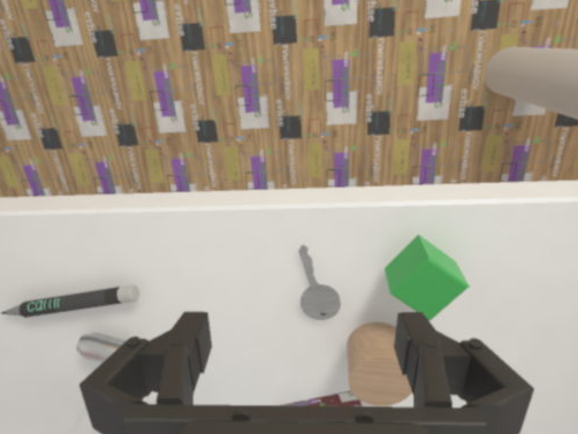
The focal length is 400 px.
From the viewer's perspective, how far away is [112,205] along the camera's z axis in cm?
24.7

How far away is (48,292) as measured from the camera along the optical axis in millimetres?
270

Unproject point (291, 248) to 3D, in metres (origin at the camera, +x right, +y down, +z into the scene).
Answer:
(0.002, 0.019, 0.238)

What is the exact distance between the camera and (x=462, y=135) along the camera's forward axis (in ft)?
2.939

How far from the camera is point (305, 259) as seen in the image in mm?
238

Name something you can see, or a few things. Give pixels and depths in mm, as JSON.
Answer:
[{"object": "marker", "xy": [76, 302], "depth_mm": 257}, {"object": "cube", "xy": [425, 278], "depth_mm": 205}, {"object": "key", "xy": [317, 292], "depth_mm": 246}, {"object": "cylinder", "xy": [375, 365], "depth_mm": 227}, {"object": "plug", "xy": [97, 347], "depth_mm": 265}]

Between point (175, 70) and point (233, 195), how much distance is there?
753mm

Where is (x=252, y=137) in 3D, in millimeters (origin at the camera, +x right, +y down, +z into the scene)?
(-85, -185, 943)

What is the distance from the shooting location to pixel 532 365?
25.6 cm

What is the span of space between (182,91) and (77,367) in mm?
742

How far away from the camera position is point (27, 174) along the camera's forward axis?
40.90 inches

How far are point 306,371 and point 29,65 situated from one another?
0.999 meters

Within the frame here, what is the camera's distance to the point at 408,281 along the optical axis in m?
0.207

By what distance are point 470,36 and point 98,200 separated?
0.823 metres

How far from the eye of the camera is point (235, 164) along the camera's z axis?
0.973 metres
